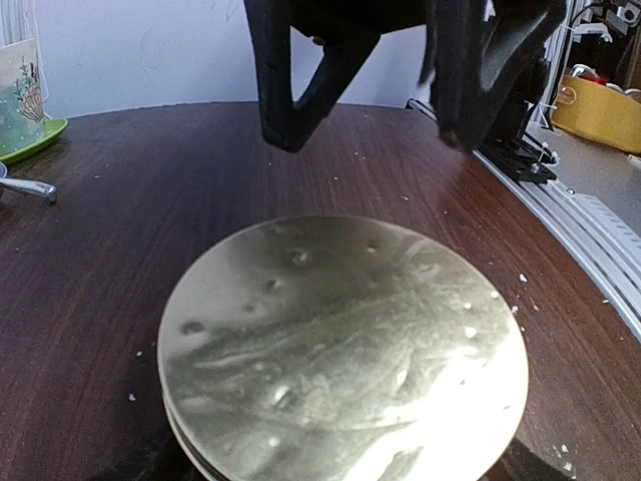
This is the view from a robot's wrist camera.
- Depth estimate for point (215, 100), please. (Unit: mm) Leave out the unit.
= 497
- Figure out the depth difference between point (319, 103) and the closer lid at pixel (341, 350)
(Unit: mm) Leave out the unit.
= 57
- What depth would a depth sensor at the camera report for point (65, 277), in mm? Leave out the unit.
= 154
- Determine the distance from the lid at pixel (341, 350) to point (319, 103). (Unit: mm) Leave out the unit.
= 96
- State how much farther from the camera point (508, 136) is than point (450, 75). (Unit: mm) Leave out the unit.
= 293
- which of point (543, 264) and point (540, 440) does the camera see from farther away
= point (543, 264)
